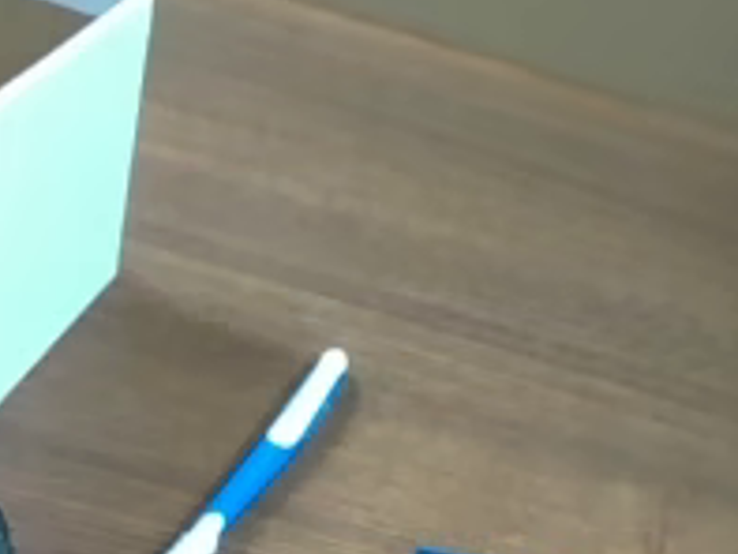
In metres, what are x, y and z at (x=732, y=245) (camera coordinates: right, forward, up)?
(0.157, 0.513, 0.013)

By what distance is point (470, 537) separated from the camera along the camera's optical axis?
0.353 meters

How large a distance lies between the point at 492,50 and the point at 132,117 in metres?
0.286

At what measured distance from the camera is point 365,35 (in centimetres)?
61.0

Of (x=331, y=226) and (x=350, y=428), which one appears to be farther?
(x=331, y=226)

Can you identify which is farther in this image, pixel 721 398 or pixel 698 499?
pixel 721 398

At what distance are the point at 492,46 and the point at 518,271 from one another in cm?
19.1

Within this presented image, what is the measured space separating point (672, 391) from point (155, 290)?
176mm

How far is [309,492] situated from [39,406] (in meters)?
0.078

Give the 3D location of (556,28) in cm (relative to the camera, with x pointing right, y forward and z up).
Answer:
(9.4, 60.5, 12.6)

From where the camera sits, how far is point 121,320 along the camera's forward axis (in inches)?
15.86

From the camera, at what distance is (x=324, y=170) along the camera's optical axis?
49.9 cm

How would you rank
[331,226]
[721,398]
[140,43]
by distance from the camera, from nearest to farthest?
[140,43]
[721,398]
[331,226]

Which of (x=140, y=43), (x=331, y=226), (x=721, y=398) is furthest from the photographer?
(x=331, y=226)

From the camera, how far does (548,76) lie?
0.613 meters

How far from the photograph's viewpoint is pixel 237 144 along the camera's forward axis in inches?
19.77

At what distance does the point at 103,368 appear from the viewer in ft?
1.260

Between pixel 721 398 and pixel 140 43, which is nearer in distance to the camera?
pixel 140 43

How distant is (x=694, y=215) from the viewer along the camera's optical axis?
1.726 ft

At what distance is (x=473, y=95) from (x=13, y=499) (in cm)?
31.0

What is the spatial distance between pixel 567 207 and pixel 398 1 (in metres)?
0.168

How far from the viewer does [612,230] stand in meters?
0.503

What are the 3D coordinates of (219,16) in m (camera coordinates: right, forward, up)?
(-0.069, 0.591, 0.124)
